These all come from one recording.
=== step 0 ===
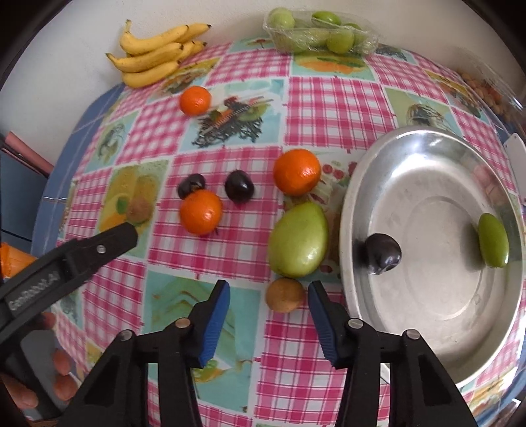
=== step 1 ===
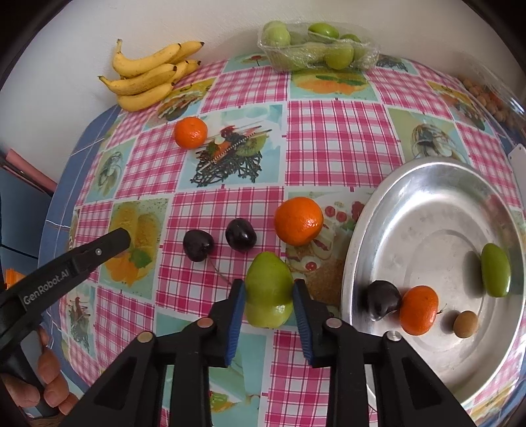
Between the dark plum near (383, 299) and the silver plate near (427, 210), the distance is ten centimetres.
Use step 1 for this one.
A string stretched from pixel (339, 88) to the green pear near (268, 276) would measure twenty-five centimetres.
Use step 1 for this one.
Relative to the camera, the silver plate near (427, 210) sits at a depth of fourteen centimetres.
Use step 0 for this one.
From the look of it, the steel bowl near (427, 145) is thirteen centimetres from the camera.
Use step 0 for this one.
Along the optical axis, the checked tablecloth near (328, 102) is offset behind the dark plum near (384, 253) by seven centimetres.
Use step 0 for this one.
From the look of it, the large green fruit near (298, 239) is twelve centimetres from the camera.
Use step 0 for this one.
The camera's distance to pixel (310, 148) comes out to seventeen centimetres.
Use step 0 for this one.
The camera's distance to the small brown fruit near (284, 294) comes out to twelve centimetres.
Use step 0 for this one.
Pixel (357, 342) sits six centimetres from the camera.
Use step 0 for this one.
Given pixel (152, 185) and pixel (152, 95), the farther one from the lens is pixel (152, 95).
